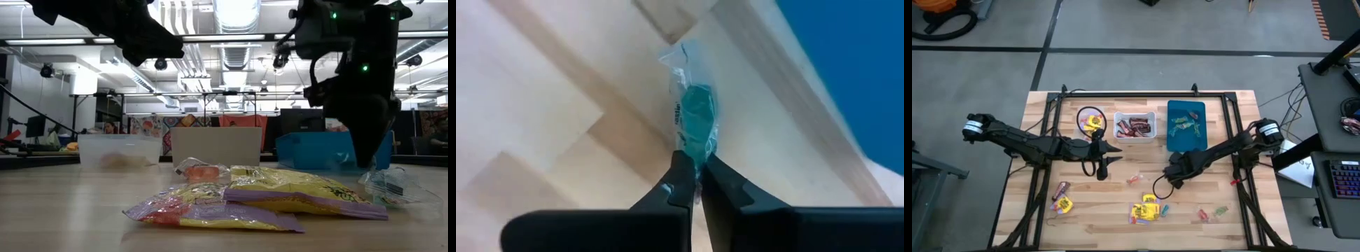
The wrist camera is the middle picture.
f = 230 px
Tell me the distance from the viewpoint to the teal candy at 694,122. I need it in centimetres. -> around 10.3 cm
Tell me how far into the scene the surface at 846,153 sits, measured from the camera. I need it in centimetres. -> around 14.1 cm
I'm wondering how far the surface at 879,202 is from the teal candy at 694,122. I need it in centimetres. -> around 14.9 cm
